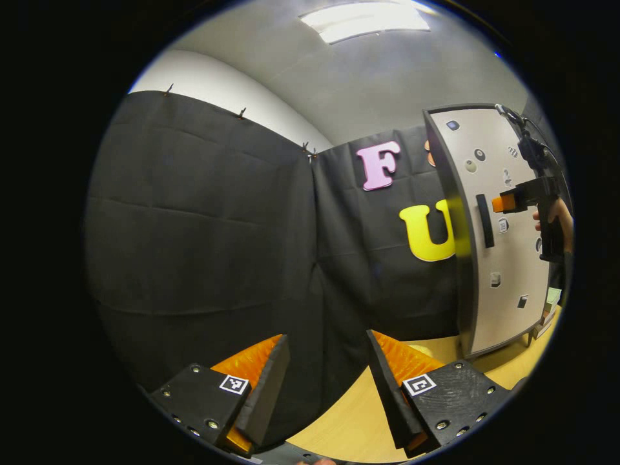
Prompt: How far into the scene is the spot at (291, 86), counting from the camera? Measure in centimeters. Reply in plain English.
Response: The spot at (291, 86) sits 208.1 cm from the camera.

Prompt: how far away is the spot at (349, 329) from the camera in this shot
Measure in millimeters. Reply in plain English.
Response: The distance between the lens and the spot at (349, 329) is 985 mm.

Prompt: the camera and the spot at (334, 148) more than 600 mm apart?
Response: Yes

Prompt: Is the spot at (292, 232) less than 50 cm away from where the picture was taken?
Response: No

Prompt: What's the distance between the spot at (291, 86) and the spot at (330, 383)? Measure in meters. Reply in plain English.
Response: As the crow flies, the spot at (291, 86) to the spot at (330, 383) is 3.533 m.

